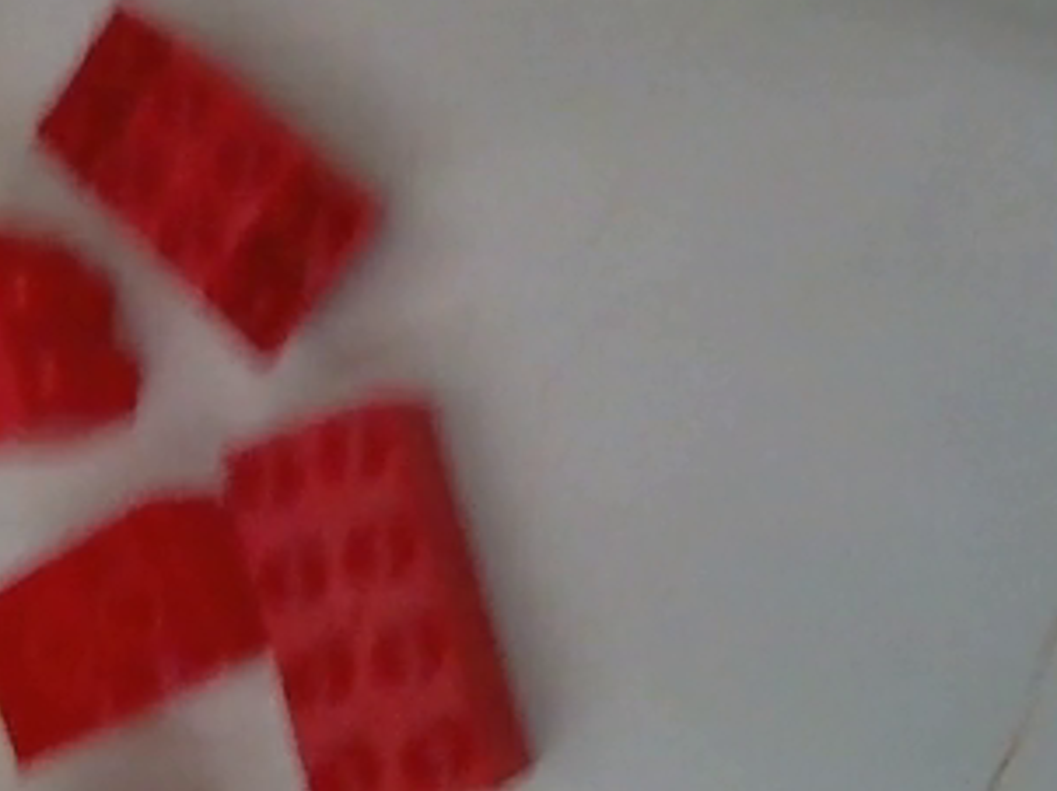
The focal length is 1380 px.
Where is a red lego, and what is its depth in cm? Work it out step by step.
Position in the image: (180, 148)
Opposite edges: (146, 240), (262, 104)
Span in the image = √((262 - 146)² + (240 - 104)²) = 179 px
True span ≈ 3.0 cm
Distance from the camera = focal length × true span / span in the image = 1380 × 3.0 / 179 = 23.1 cm
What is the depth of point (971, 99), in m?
0.192
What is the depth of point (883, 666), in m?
0.196
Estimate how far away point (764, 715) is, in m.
0.203
